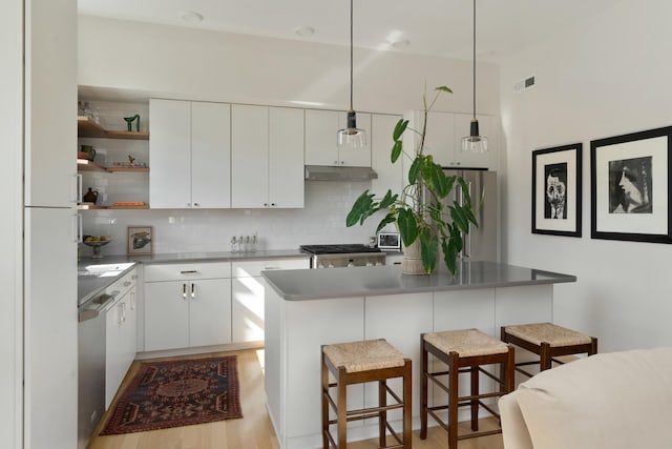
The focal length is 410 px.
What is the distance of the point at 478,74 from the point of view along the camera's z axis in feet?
15.6

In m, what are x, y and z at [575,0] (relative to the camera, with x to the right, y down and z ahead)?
(1.99, -1.85, 3.38)

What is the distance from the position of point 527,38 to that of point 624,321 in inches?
111

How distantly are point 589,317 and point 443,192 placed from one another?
2.33 m

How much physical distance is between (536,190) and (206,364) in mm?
3703

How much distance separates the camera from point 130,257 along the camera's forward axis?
4.05 metres

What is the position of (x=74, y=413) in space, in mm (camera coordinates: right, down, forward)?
(-1311, 946, 2043)

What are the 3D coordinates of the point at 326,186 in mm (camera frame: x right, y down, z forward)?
(-118, -448, 4840)

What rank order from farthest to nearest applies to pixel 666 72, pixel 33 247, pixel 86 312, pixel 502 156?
1. pixel 502 156
2. pixel 666 72
3. pixel 86 312
4. pixel 33 247

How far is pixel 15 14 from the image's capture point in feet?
4.93

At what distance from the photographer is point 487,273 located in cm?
270

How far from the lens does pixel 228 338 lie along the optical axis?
3.96 meters

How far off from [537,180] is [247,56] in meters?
3.23

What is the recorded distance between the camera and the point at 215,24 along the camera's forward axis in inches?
150

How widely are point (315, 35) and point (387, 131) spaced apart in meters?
1.32

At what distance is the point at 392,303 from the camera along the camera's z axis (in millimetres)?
2467

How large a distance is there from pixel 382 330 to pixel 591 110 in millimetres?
2858

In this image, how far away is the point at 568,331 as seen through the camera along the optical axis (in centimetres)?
243

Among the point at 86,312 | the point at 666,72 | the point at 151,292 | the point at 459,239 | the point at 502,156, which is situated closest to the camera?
the point at 86,312

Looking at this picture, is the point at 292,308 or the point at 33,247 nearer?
the point at 33,247

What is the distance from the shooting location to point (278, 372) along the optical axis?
2.34 m

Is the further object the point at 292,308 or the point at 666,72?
the point at 666,72
